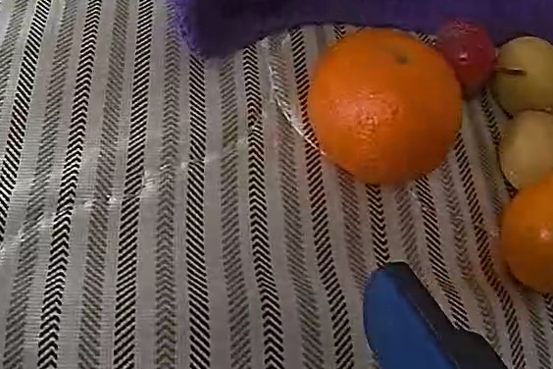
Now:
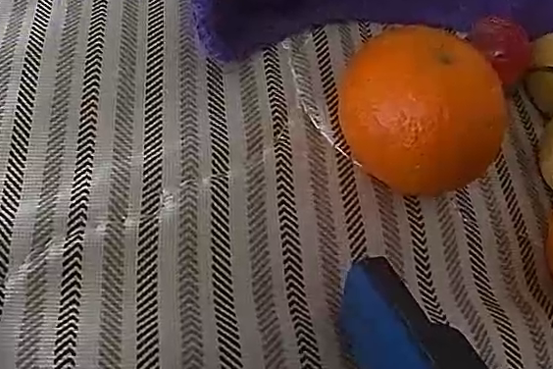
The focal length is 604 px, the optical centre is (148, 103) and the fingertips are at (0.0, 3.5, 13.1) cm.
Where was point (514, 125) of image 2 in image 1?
[477, 123]
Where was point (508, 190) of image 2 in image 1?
[467, 184]
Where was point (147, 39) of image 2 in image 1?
[137, 36]
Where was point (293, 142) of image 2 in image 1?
[265, 133]
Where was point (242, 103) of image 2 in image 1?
[221, 96]
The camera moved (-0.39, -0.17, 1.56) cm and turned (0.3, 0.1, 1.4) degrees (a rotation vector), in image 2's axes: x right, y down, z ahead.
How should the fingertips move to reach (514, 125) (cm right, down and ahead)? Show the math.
In image 1: (477, 123)
Lens distortion: too large to triangulate
Estimated depth ≈ 15.2 cm
Right of the camera ≈ 10.6 cm
Down from the camera ≈ 0.6 cm
From the fingertips = (right, down, depth) − fingertips = (10.6, 0.6, 15.2) − (0.0, 3.5, 13.1) = (10.6, -2.9, 2.1) cm
Would the fingertips close on that exact spot? no
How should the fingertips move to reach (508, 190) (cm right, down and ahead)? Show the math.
In image 1: (467, 184)
Lens distortion: too large to triangulate
Estimated depth ≈ 13.8 cm
Right of the camera ≈ 9.5 cm
Down from the camera ≈ 2.3 cm
From the fingertips = (right, down, depth) − fingertips = (9.5, 2.3, 13.8) − (0.0, 3.5, 13.1) = (9.5, -1.2, 0.7) cm
Would the fingertips close on that exact spot? no
